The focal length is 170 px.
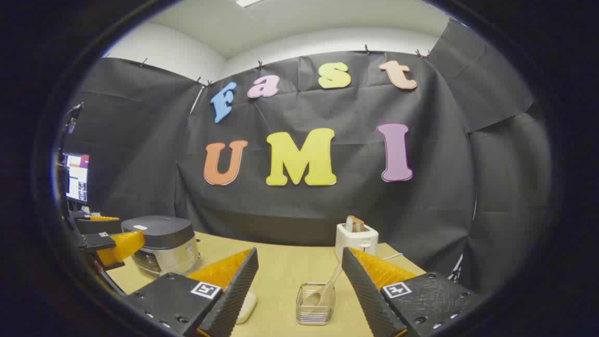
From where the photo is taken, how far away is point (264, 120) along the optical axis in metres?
0.767

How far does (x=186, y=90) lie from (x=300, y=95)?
0.789 m

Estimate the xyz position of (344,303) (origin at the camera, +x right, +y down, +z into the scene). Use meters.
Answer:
(0.106, 0.338, 0.256)

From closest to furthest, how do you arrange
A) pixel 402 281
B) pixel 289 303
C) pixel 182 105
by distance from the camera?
1. pixel 402 281
2. pixel 289 303
3. pixel 182 105

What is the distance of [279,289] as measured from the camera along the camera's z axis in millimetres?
334

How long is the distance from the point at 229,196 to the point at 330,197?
45.2 cm

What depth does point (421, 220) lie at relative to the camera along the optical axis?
514 millimetres

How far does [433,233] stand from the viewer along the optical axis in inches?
18.78

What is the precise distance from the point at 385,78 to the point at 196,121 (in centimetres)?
107.4

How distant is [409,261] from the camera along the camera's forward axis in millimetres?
428

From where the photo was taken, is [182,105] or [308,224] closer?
[308,224]

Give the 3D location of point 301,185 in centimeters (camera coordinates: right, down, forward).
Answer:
(0.7, 7.4, 65.6)

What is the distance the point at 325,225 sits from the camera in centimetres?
60.9

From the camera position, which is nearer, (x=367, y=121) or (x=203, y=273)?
(x=203, y=273)

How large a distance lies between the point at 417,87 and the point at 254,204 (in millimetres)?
944

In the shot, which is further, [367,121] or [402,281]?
[367,121]

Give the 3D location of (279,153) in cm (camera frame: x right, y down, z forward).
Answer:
(-8.1, -7.4, 70.7)

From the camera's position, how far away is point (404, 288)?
0.175 ft

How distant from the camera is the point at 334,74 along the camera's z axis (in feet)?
2.320

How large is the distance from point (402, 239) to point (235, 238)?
0.732 m

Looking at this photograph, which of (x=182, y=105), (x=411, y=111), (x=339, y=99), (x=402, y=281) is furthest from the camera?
(x=182, y=105)

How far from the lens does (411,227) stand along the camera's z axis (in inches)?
20.67

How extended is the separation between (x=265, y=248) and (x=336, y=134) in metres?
0.595
